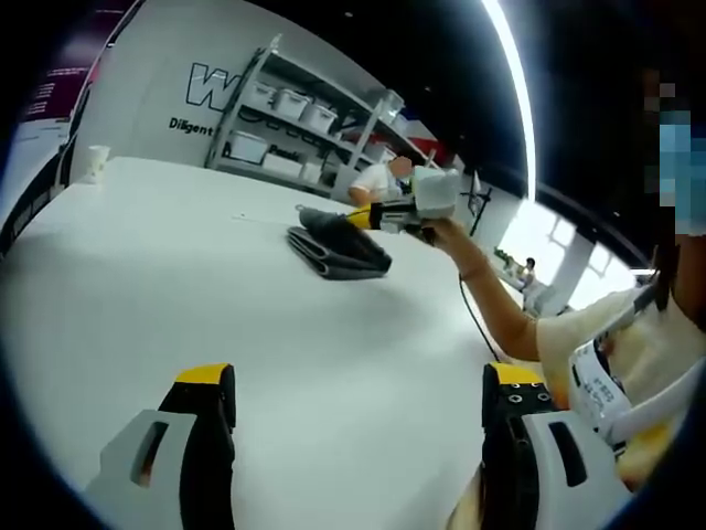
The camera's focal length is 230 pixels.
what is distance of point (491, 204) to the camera Maybe 515.5 centimeters.
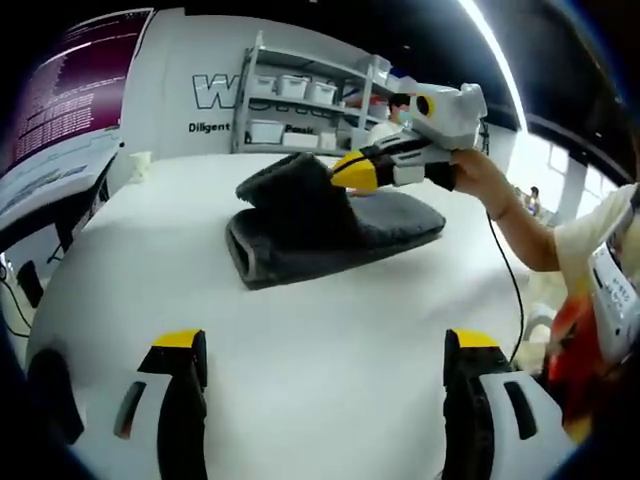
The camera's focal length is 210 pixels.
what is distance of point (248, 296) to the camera Maybe 17.0 centimeters.
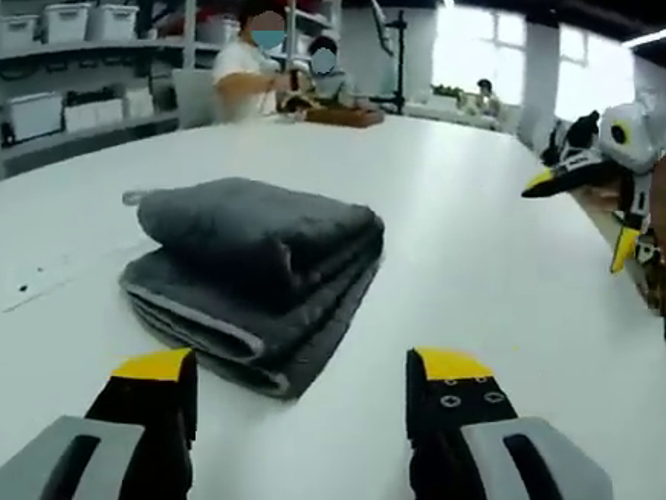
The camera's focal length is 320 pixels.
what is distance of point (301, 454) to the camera Maybe 14.1 centimeters.
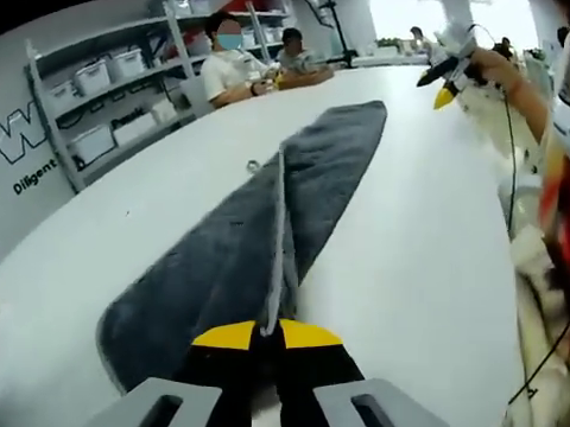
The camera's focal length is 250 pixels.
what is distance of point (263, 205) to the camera Maybe 32.2 centimeters.
